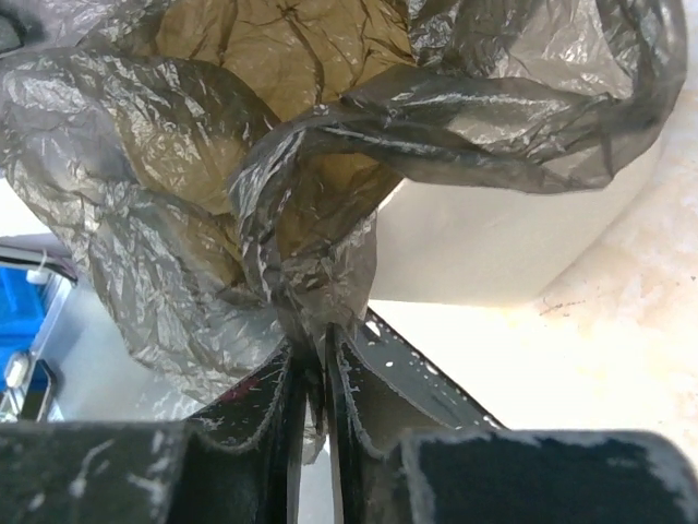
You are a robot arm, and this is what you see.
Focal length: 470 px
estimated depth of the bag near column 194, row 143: 7.9 inches
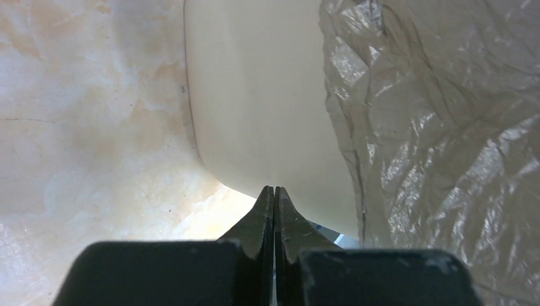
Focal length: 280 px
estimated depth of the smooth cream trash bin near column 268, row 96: 5.8 inches
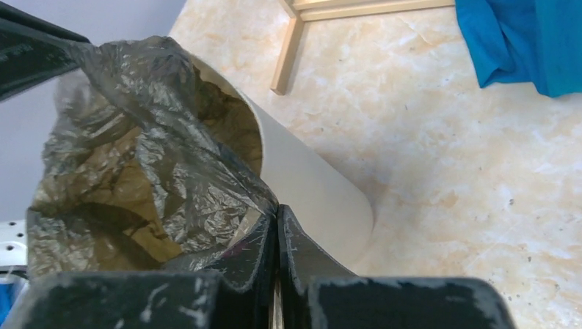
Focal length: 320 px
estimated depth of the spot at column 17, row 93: 8.8 inches
